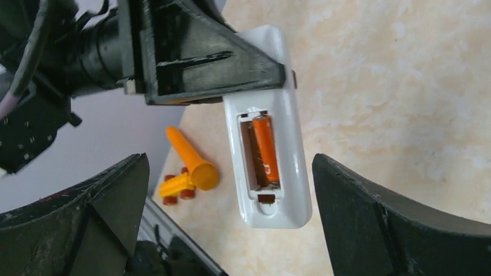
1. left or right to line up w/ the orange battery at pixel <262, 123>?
right
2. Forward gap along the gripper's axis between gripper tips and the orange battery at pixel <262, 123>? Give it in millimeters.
39 mm
